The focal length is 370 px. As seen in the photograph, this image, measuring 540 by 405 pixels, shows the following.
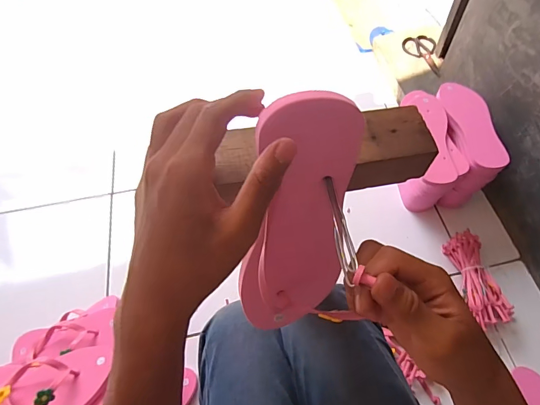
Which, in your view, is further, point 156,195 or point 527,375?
point 527,375

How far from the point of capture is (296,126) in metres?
0.251

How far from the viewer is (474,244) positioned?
0.777m

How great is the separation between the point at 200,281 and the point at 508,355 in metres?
0.748

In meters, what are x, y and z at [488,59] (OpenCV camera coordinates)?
(0.505, -0.329, 0.821)

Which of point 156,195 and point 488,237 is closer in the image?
point 156,195

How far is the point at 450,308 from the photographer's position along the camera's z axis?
239 mm

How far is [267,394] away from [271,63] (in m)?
1.337

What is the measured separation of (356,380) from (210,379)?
0.594 ft

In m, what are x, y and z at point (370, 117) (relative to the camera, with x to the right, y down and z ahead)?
(0.087, -0.074, 0.317)

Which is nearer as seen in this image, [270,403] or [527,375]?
[270,403]

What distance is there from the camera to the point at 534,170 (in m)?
0.734

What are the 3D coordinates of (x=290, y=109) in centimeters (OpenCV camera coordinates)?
(1.4, -6.1, 24.3)

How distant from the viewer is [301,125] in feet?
0.826

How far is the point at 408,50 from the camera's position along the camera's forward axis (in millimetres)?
1114

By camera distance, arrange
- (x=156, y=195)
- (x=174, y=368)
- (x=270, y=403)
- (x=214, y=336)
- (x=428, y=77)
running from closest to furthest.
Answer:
(x=156, y=195) < (x=174, y=368) < (x=270, y=403) < (x=214, y=336) < (x=428, y=77)

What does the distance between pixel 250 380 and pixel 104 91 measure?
213.1 cm

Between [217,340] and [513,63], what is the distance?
2.597 ft

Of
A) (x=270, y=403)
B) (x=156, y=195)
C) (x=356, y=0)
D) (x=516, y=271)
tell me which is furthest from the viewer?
(x=356, y=0)

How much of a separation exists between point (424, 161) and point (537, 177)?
0.597 meters

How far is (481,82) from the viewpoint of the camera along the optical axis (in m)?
0.858

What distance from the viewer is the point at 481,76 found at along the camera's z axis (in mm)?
852

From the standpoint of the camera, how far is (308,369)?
17.34 inches
